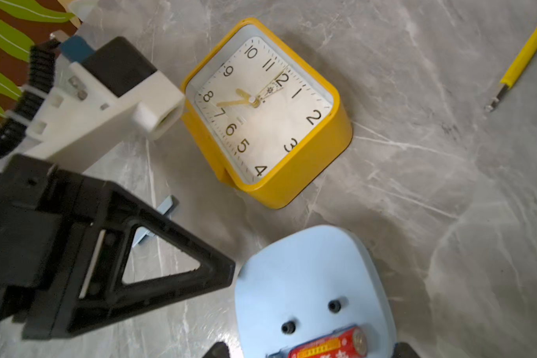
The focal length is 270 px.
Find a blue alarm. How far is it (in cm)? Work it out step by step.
Location: (300, 273)
Edge pixels: (239, 337), (387, 297)
Size in pixels = √((387 − 239)² + (337 − 297)²) = 153 px
Actual size ≈ 9.2 cm
Distance from the camera = focal length × actual size / size in pixels = 270 × 9.2 / 153 = 16.2 cm
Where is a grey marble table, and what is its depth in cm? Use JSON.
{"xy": [504, 256], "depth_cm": 16.2}
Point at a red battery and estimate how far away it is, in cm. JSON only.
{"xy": [327, 354], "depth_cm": 13.4}
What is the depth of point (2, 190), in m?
0.098
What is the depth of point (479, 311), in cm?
15.9
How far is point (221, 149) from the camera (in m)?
0.212
